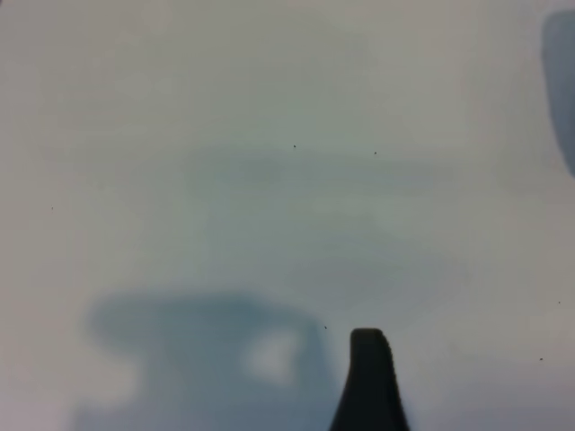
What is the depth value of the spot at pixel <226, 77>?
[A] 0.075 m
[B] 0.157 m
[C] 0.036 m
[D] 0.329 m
[D] 0.329 m

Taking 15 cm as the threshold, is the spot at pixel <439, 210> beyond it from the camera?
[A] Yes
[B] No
[A] Yes

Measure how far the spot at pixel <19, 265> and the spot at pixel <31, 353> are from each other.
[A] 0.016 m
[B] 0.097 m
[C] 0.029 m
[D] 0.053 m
[D] 0.053 m

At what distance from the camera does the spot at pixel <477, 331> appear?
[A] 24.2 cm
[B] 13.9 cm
[A] 24.2 cm

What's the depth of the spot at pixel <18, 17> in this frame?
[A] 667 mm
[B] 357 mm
[B] 357 mm

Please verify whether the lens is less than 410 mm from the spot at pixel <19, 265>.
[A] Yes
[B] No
[A] Yes

